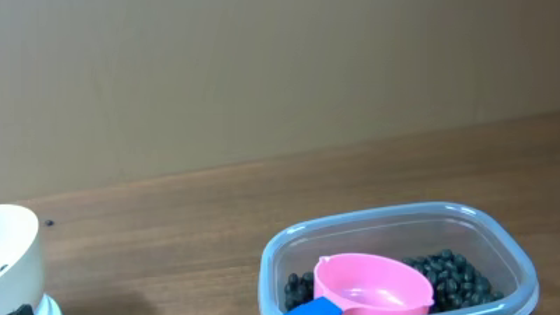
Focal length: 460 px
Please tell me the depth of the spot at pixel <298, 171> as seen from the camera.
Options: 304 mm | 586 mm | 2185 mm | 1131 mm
586 mm

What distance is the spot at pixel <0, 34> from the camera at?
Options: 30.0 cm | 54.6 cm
54.6 cm

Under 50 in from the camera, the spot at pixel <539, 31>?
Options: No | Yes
Yes

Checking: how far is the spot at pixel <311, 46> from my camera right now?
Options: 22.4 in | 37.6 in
22.4 in

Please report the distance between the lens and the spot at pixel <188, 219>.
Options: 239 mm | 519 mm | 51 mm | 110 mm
519 mm

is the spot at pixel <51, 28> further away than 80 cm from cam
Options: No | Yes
No

